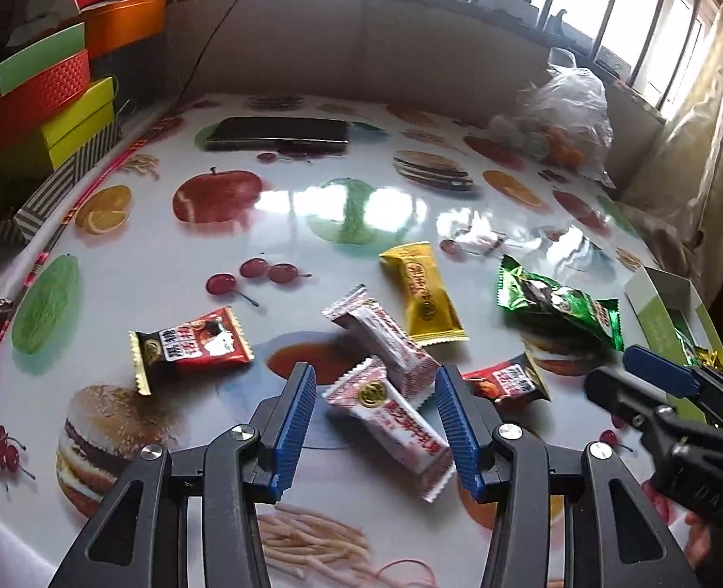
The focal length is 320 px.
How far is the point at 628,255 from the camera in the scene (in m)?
0.31

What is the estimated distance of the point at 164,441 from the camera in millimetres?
125

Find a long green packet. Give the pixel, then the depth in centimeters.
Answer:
(561, 305), 20.2 centimeters

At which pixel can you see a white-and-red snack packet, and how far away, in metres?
(396, 425), 0.134 metres

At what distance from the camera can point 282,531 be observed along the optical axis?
11.1cm

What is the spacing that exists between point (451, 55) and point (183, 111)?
441mm

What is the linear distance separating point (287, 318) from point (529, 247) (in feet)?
0.74

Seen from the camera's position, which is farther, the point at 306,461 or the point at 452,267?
the point at 452,267

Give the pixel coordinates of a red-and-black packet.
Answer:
[192, 347]

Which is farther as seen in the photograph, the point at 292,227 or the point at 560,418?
the point at 292,227

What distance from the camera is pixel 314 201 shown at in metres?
0.26

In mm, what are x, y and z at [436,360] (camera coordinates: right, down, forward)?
(44, 39, 179)

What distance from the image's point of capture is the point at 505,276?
22.4 centimetres

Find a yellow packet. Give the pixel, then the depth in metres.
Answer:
(422, 295), 0.187 metres

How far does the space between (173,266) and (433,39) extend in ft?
1.69

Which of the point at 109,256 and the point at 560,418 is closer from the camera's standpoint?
the point at 560,418

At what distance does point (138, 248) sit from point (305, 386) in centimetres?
18.6

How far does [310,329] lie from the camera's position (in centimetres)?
18.0

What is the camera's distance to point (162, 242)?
203mm

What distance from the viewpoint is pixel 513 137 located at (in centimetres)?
41.8

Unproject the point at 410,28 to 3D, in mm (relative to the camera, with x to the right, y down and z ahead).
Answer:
(75, -433, 382)
